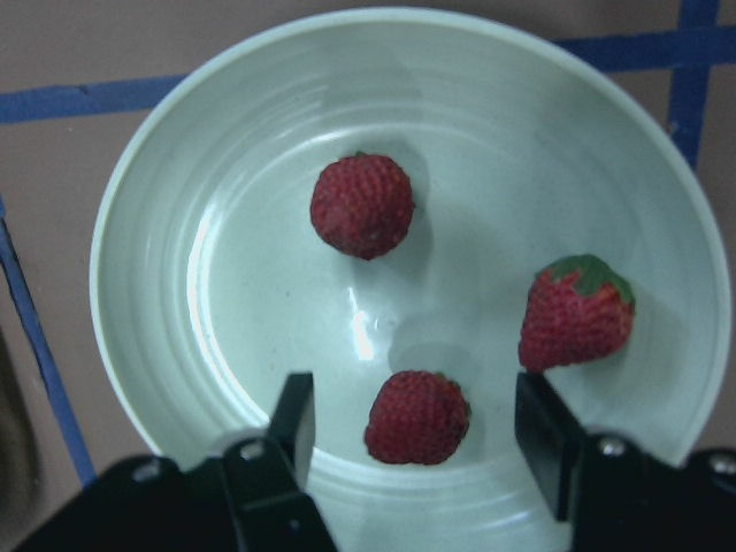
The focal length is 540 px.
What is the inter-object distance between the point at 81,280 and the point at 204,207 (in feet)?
0.229

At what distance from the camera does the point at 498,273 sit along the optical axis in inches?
6.90

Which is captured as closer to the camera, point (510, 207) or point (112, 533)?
point (112, 533)

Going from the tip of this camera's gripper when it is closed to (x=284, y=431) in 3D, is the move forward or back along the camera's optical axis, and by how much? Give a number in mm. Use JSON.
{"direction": "back", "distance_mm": 36}

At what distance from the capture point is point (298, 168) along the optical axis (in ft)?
0.558

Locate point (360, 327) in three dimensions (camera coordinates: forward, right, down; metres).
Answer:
(0.190, -0.006, 0.019)

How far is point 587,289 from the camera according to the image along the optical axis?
151mm

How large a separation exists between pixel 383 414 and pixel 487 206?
79 millimetres

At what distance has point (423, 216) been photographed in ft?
0.563

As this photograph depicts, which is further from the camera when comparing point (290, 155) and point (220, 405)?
point (220, 405)

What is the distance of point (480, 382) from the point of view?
0.191m

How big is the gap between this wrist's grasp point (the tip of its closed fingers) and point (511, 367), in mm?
45

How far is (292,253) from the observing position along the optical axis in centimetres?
18.3

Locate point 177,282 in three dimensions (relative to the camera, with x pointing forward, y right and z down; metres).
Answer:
(0.187, -0.070, 0.003)

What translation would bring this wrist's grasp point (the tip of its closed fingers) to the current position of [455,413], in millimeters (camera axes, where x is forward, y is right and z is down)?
(25, 16, 9)

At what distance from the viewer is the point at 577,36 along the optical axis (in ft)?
0.496

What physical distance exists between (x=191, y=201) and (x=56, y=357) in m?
0.105

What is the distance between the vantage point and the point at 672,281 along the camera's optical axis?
0.158 metres

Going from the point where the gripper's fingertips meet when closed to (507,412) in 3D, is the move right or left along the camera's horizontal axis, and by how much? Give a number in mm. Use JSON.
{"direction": "right", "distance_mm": 35}

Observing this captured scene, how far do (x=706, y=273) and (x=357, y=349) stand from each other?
0.367ft

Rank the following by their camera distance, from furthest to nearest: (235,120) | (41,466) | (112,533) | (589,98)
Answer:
1. (41,466)
2. (235,120)
3. (589,98)
4. (112,533)

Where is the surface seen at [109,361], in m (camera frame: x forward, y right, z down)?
(0.183, -0.091, 0.030)

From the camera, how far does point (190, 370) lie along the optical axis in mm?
200

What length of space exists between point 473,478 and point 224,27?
179 mm

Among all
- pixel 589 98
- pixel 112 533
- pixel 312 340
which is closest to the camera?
pixel 112 533

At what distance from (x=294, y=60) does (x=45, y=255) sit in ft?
0.426
